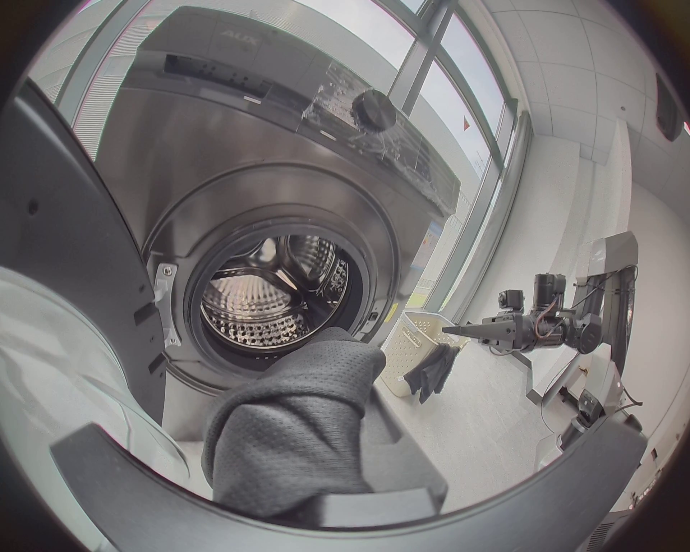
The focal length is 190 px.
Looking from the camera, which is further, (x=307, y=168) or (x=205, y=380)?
(x=205, y=380)

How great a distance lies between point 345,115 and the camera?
0.180 metres

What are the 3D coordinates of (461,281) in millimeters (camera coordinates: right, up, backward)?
(1330, -59, -1906)

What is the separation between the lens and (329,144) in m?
0.195

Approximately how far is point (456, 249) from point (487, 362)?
1.214 m

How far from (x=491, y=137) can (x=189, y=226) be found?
8.011 ft

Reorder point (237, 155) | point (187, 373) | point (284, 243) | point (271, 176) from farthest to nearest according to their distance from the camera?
point (284, 243) > point (187, 373) > point (271, 176) > point (237, 155)

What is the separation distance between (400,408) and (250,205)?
93.3 centimetres

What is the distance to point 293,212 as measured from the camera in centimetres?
22.6

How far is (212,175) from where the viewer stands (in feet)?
0.504

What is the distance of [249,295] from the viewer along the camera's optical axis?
52.9 centimetres

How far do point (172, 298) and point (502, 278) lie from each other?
2548 millimetres

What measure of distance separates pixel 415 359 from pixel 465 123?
183.6 centimetres

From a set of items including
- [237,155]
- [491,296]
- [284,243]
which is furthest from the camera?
[491,296]

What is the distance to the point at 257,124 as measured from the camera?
0.487 feet

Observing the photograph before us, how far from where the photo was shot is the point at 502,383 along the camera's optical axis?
1141 mm

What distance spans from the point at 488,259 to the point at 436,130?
60.14 inches

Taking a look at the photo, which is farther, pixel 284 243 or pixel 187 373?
pixel 284 243

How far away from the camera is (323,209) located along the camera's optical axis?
0.245 m

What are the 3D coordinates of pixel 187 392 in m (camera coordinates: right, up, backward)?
(-0.284, -0.211, -0.240)

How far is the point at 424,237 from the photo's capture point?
375 millimetres

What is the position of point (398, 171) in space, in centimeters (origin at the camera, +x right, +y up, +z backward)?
(8.2, 16.0, -25.7)

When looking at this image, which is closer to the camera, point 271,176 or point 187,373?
point 271,176
